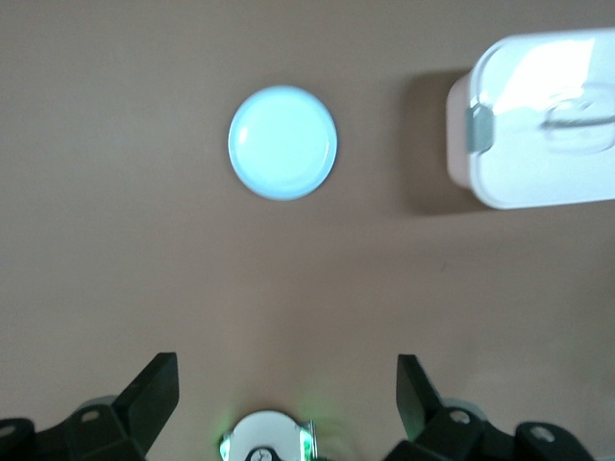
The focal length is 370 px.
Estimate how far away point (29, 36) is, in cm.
59.4
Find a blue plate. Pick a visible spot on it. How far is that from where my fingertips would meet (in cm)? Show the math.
Where the fingertips would meet: pixel (287, 375), depth ~ 16.4 cm
Blue plate: pixel (282, 136), depth ~ 65.1 cm
Forward = object depth - fingertip depth = 65.1 - 16.4 = 48.7 cm
Right of the fingertips ~ -3.8 cm
Down from the fingertips ~ -23.3 cm
Straight-line distance = sqrt(forward**2 + right**2 + down**2) = sqrt(48.7**2 + (-3.8)**2 + (-23.3)**2) = 54.1 cm
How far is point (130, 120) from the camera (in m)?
0.630
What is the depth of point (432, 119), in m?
0.670
